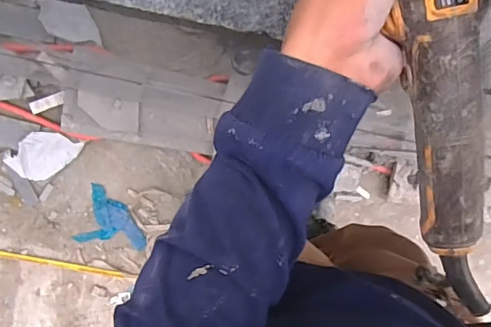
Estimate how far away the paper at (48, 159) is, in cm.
148.2
